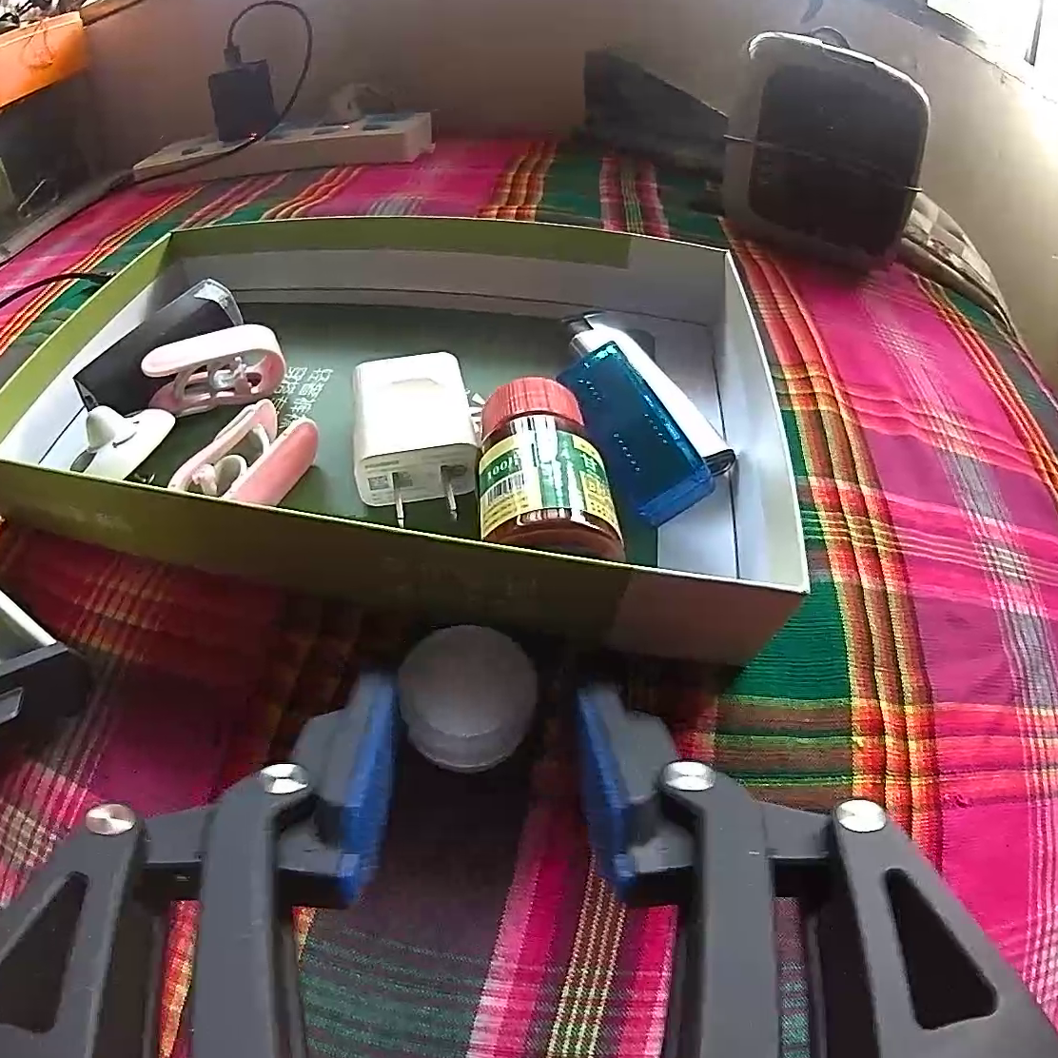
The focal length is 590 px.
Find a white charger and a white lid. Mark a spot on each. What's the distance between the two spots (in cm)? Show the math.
White charger: pixel (415, 433), depth ~ 14.7 cm
White lid: pixel (468, 686), depth ~ 11.3 cm
Gap in the image plane ~ 5.7 cm
Depth gap = 14.7 - 11.3 = 3.4 cm
Distance = sqrt(gap in the image plane**2 + depth gap**2) = sqrt(5.7**2 + 3.4**2) = 6.6 cm
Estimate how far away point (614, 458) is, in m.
0.15
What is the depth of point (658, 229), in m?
0.29
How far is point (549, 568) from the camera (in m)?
0.11
